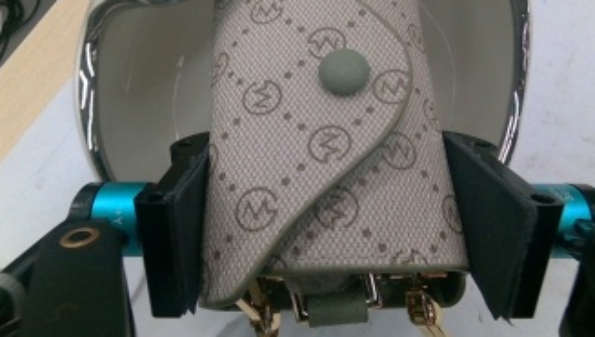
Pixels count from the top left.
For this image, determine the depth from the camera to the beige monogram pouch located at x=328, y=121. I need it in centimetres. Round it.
Approximately 8 cm
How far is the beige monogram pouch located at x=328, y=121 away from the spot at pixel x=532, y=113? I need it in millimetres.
Approximately 145 mm
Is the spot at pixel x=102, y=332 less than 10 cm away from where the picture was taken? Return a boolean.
True
